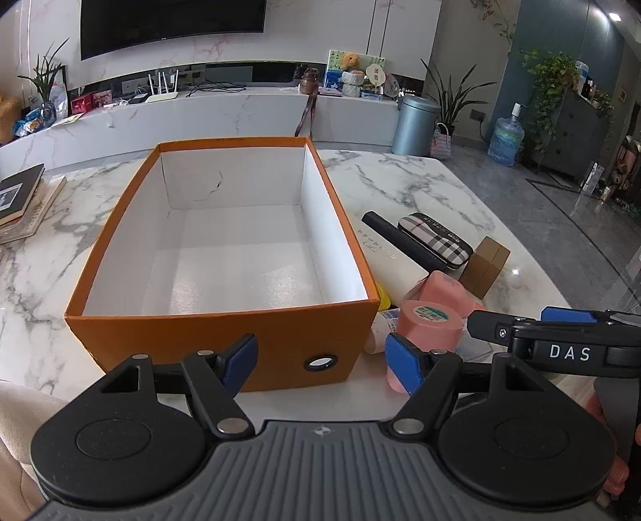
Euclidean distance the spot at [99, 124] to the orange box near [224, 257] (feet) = 5.7
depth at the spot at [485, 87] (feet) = 6.1
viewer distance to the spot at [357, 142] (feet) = 6.0
